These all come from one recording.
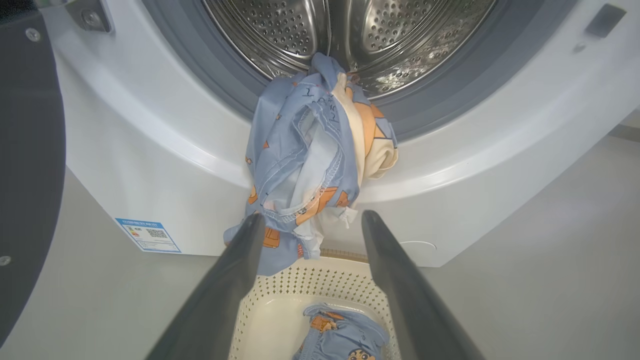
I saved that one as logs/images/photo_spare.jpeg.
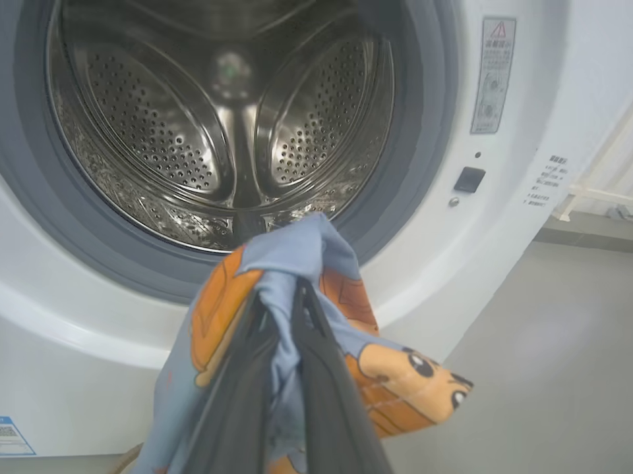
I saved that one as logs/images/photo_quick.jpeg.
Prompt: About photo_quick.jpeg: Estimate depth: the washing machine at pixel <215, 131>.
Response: 52.0 centimetres.

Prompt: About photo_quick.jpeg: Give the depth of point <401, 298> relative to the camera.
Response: 34.8 centimetres.

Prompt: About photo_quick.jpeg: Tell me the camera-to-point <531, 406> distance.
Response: 67.8 centimetres.

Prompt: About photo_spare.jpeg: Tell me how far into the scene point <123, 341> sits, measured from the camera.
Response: 36.1 centimetres.

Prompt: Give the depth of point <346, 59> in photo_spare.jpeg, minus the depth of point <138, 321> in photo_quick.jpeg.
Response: 20.7 centimetres.

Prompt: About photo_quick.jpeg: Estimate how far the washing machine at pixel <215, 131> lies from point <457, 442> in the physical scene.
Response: 66.9 centimetres.

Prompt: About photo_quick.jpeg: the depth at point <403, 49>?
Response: 21.9 centimetres.

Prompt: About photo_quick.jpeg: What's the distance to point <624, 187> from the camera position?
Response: 134.4 centimetres.

